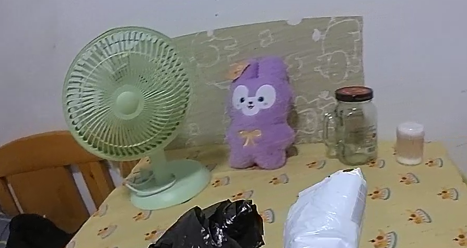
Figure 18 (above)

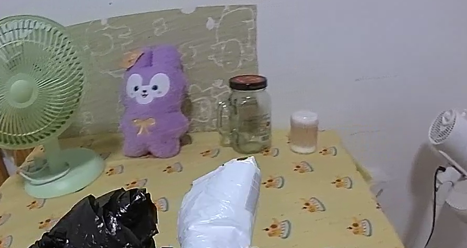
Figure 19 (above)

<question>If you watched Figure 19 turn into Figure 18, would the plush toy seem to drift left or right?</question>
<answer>Right</answer>
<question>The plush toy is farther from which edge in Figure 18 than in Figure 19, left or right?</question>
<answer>Left</answer>
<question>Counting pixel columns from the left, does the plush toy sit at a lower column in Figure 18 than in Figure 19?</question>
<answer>No</answer>
